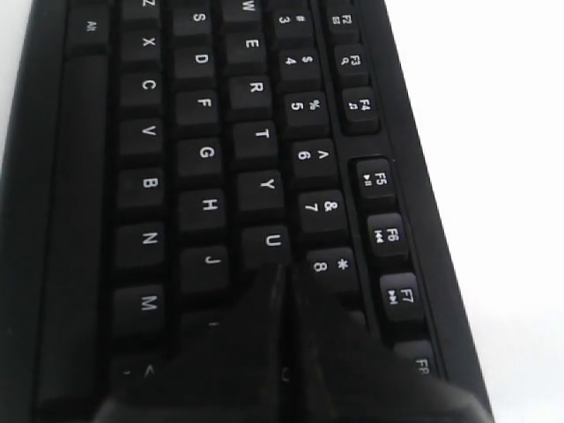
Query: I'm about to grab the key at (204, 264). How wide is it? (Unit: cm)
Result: 1.5 cm
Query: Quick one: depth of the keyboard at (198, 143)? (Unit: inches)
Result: 5.8 in
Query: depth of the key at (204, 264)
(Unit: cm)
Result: 13.0 cm
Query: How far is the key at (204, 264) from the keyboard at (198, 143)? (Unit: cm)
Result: 4.2 cm
